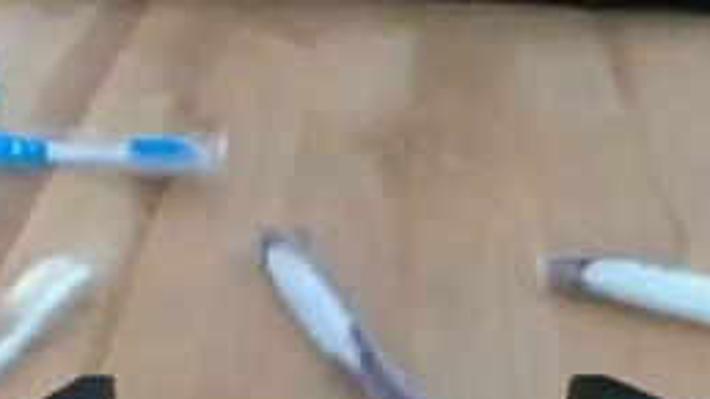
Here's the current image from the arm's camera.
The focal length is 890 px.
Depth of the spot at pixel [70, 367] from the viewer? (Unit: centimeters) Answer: Somewhere near 26 cm.
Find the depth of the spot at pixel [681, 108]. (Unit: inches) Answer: The spot at pixel [681, 108] sits about 16 in away.
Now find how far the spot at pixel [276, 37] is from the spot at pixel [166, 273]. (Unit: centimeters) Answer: 19 cm or so.
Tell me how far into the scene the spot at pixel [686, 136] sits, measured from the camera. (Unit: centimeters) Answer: Somewhere near 39 cm.
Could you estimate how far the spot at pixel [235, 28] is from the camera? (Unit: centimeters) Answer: Roughly 46 cm.
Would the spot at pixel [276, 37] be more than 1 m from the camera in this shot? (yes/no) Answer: No
